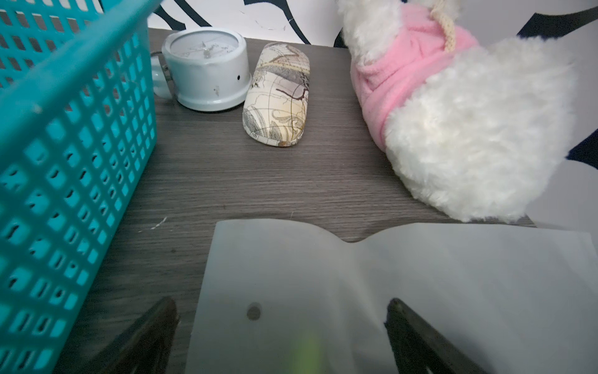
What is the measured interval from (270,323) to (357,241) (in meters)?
0.080

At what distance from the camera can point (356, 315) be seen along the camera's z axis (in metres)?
0.127

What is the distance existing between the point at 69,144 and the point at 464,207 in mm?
225

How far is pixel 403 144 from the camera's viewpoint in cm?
13.2

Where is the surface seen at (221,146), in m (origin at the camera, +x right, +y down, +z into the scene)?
(-0.062, -0.036, 0.197)

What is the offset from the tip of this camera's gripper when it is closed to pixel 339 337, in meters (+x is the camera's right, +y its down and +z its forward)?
(0.029, 0.029, 0.025)

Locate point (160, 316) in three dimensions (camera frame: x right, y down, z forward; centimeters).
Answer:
(-4.5, 4.3, 7.5)

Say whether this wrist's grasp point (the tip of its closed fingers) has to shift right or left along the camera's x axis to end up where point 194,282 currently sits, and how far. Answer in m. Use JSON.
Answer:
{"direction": "left", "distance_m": 0.058}

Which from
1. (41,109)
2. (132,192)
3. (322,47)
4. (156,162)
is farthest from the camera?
(322,47)

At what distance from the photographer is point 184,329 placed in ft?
0.377

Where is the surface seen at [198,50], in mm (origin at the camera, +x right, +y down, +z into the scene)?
(-90, -130, 212)

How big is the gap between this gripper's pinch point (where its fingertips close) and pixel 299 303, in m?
0.036

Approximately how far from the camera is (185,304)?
0.399 ft

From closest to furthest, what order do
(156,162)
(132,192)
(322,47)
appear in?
(132,192)
(156,162)
(322,47)

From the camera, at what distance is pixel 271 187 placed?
17.6cm

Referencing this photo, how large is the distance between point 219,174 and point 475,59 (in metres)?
0.196

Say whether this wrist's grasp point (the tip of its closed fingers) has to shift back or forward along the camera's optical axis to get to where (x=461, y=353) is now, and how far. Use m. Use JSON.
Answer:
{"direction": "back", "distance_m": 0.026}

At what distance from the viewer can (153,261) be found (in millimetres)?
132

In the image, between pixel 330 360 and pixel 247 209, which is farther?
pixel 247 209

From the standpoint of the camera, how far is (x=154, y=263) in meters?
0.132

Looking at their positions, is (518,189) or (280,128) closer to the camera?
(518,189)

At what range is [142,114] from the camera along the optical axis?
6.11 inches

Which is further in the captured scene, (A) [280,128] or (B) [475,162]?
(A) [280,128]

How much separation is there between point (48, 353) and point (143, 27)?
6.69 inches

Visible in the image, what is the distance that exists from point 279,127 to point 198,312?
5.43 inches

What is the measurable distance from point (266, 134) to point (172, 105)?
118mm

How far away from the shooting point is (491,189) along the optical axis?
4.96 inches
